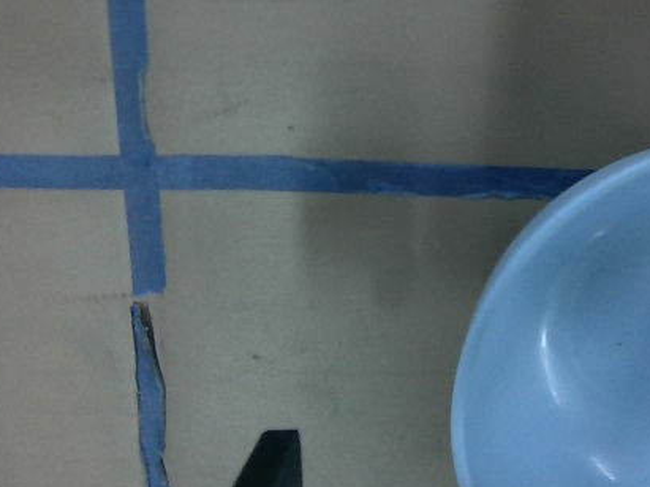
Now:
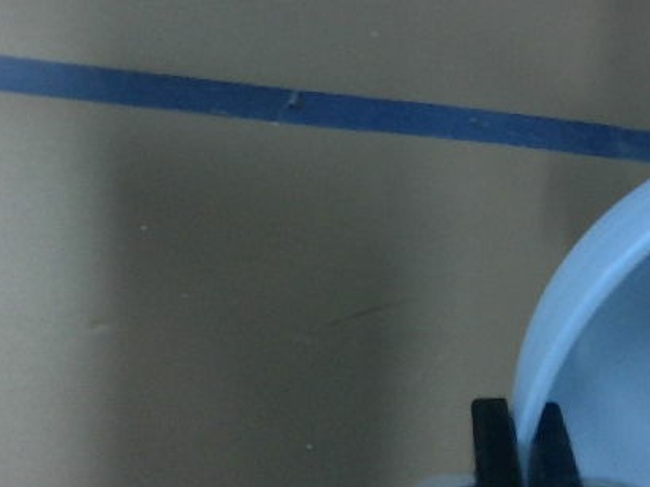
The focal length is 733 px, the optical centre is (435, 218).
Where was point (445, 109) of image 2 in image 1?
out of view
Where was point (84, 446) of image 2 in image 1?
out of view
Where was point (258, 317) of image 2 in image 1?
out of view
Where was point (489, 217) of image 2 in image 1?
out of view
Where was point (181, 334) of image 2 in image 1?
out of view
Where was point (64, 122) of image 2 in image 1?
out of view
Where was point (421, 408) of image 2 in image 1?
out of view
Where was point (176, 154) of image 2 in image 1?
out of view
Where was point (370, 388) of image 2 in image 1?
out of view
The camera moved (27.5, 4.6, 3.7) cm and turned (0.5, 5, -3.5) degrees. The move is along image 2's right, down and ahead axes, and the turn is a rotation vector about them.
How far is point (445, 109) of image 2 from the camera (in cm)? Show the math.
In image 1: out of view, so can't triangulate
Depth by eye ~ 21.4 cm
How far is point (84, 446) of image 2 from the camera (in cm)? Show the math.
In image 1: out of view, so can't triangulate
Depth by eye ~ 23.2 cm
